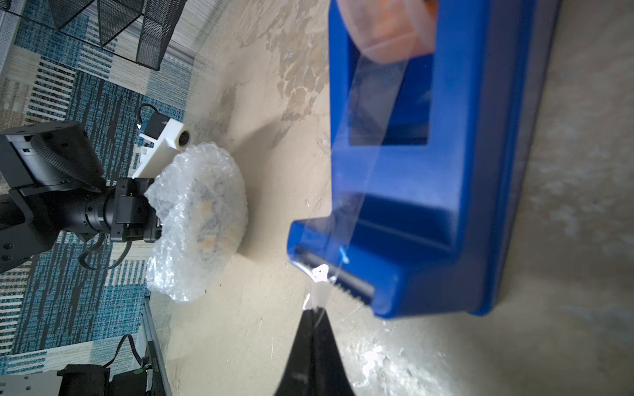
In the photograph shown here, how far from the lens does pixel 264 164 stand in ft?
0.804

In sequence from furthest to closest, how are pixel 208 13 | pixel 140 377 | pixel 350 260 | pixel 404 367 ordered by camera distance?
pixel 208 13 → pixel 140 377 → pixel 404 367 → pixel 350 260

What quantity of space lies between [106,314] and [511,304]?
0.928 m

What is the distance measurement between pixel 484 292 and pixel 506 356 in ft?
0.085

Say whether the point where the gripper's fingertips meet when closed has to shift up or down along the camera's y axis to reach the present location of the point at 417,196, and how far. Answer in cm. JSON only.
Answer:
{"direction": "up", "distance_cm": 5.1}

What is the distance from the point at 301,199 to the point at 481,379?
0.464 ft

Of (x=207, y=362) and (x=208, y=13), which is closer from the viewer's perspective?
(x=207, y=362)

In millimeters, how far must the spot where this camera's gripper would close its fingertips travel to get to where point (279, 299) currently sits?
103

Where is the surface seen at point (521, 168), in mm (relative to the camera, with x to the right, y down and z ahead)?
(74, -9, 79)

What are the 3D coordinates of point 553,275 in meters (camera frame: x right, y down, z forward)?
(0.083, 0.025, 0.077)

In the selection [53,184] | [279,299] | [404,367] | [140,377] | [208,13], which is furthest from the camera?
[208,13]

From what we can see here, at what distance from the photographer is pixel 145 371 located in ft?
1.461

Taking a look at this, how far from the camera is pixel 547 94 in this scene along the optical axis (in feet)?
0.279

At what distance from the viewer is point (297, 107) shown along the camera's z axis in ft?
0.699

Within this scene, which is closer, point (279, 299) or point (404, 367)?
point (404, 367)

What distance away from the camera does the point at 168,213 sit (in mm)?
167

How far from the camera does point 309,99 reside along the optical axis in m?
0.201

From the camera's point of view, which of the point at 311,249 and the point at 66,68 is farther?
the point at 66,68

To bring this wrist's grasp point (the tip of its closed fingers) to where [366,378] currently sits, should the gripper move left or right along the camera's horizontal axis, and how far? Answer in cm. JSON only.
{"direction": "right", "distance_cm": 2.9}

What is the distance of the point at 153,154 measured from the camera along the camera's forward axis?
0.253 metres

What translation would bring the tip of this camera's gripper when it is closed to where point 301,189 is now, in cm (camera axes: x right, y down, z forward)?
(-1.1, -5.6, 9.5)

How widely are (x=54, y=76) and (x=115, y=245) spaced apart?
1.424ft

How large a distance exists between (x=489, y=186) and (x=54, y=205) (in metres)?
0.385

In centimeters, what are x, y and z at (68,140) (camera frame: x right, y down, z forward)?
(-25.3, -5.4, 22.9)

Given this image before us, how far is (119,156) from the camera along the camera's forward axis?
0.646 meters

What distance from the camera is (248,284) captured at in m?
0.230

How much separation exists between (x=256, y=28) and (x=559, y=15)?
34.3 centimetres
